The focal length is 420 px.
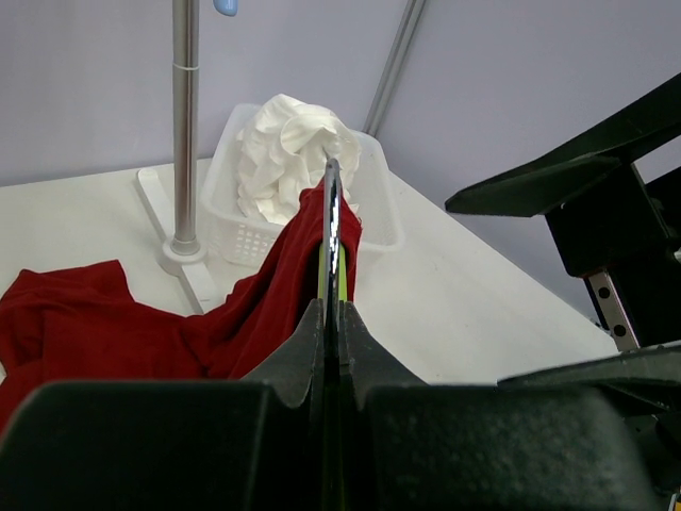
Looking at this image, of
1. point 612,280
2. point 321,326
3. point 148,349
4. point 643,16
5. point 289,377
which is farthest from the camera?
point 643,16

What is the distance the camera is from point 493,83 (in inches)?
31.32

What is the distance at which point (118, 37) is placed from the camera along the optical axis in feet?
1.749

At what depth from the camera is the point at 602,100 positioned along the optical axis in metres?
0.680

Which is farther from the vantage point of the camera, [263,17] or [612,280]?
[263,17]

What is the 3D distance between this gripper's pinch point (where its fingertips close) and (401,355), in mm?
405

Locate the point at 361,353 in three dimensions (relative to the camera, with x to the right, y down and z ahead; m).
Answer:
(0.004, 0.022, 0.095)

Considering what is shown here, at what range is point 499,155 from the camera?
826 millimetres

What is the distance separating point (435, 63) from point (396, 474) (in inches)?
37.72

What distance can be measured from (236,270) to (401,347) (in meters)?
0.241

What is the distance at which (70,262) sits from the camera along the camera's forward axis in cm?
48.8

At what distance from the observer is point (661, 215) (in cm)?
18.9

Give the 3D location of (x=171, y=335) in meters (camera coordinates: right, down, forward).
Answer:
(-0.181, 0.081, 0.438)

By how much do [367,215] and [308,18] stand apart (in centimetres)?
36.0

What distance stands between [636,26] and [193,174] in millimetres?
686

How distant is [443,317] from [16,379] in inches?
19.68

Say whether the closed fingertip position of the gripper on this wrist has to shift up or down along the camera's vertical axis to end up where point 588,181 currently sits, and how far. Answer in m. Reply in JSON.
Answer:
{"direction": "up", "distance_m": 0.057}

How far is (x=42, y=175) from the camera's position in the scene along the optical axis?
1.901 feet

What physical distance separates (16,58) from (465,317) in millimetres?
668

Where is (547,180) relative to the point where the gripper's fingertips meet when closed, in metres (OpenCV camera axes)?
(0.096, -0.055, 0.039)

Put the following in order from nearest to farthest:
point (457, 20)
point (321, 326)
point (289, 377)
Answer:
point (289, 377) < point (321, 326) < point (457, 20)

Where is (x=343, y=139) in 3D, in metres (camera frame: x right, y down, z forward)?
(0.002, -0.172, 0.598)

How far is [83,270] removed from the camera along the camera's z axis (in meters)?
0.468

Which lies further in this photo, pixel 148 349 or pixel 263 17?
pixel 263 17

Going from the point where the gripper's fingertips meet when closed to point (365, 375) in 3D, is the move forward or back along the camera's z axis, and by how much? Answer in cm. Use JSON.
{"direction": "back", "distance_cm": 6.7}

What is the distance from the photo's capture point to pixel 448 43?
83.5cm

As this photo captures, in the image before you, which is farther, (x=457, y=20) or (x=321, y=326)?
(x=457, y=20)
